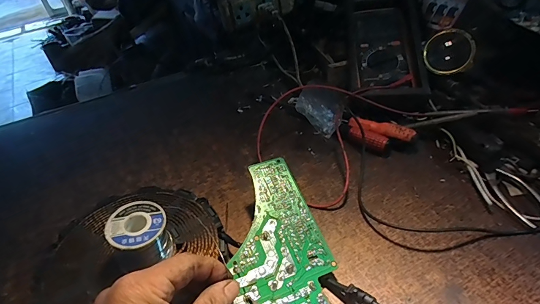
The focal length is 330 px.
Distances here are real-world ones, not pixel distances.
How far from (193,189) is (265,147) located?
0.389 ft

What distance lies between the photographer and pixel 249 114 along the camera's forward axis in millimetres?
543

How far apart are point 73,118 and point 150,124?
150 mm

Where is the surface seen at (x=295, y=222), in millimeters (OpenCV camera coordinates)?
(26, 72, 339)

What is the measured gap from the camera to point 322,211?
0.39 m

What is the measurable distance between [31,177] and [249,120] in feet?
1.02

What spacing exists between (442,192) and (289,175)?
7.59 inches

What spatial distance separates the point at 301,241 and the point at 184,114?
12.55 inches

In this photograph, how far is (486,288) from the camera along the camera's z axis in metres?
0.31

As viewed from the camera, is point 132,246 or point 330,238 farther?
point 330,238

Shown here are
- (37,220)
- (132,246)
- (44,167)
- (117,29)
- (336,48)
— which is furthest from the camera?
(117,29)

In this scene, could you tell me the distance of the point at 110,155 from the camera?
0.48 m

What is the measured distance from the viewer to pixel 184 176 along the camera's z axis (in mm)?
442

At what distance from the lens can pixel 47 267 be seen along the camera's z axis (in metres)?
0.33

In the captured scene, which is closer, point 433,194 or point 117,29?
point 433,194

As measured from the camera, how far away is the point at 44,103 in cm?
201.3

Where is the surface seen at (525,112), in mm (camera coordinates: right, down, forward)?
(324, -50, 421)

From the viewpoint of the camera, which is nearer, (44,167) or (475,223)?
(475,223)

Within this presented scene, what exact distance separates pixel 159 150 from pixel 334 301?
0.32 meters

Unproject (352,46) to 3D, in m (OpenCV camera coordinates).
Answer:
(0.135, -0.173, 0.545)

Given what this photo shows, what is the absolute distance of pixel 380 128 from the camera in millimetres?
462

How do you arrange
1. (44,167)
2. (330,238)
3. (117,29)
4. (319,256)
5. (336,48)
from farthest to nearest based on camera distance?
1. (117,29)
2. (336,48)
3. (44,167)
4. (330,238)
5. (319,256)

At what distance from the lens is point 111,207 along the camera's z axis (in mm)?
385
